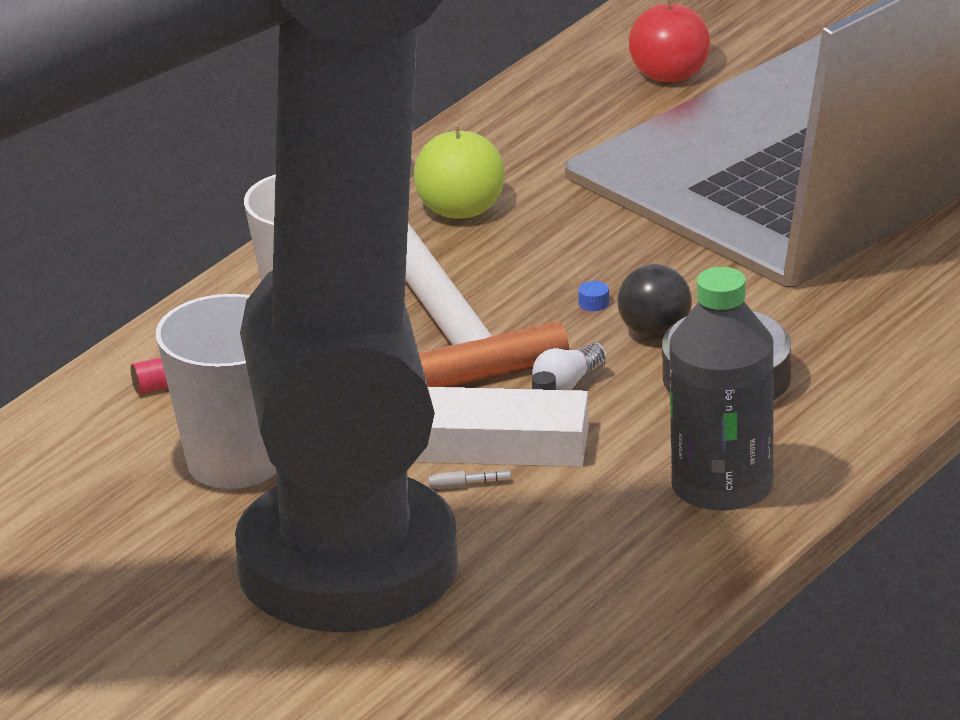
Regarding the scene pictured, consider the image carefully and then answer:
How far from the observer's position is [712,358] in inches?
106.46

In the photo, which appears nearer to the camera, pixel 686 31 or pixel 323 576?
pixel 323 576

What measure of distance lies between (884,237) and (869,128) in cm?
11.7

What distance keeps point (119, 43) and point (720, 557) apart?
53.1 centimetres

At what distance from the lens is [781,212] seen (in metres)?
3.047

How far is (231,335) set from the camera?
281.7cm

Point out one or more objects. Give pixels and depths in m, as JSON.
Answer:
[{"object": "cup", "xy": [213, 392], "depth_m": 2.749}, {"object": "cap", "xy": [593, 296], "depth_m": 2.963}]

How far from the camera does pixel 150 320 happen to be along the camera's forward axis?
2979 mm

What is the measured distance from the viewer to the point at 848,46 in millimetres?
2869

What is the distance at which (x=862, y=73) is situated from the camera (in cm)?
289.9

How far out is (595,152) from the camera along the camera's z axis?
10.272 feet

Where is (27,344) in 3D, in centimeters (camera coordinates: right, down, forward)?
(-43.7, -1.5, 421.1)

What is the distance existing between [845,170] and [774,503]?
29.4cm

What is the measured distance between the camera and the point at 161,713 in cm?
259.7

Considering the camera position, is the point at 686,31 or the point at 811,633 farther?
the point at 811,633

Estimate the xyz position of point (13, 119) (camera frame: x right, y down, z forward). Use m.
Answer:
(-0.265, -0.137, 2.477)

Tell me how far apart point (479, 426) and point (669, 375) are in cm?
14.3
